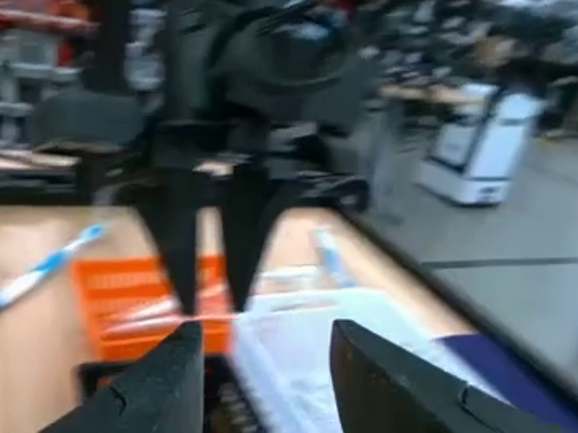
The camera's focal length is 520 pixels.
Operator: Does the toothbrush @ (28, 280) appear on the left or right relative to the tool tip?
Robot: left
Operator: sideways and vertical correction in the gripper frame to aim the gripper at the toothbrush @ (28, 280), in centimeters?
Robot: left 18.9 centimetres and down 14.3 centimetres
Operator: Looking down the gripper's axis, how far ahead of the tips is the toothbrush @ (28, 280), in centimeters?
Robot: 35.4 centimetres
